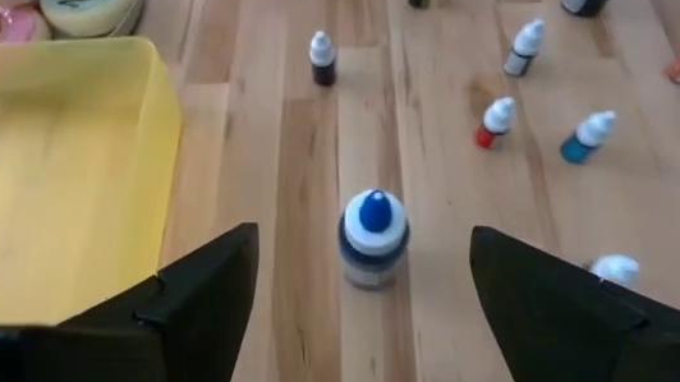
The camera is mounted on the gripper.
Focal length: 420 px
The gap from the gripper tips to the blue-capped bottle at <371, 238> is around 6.7 cm.
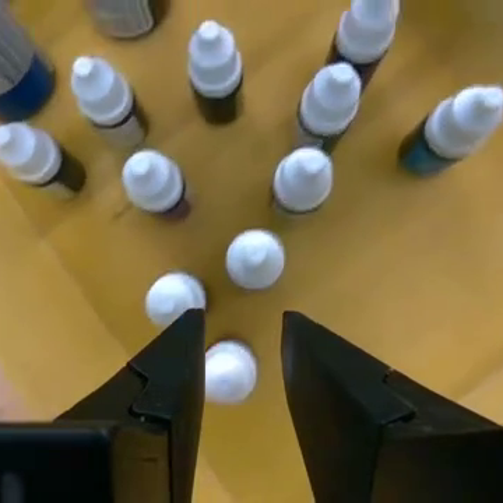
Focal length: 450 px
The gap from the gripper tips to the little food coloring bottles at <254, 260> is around 3.0 cm.
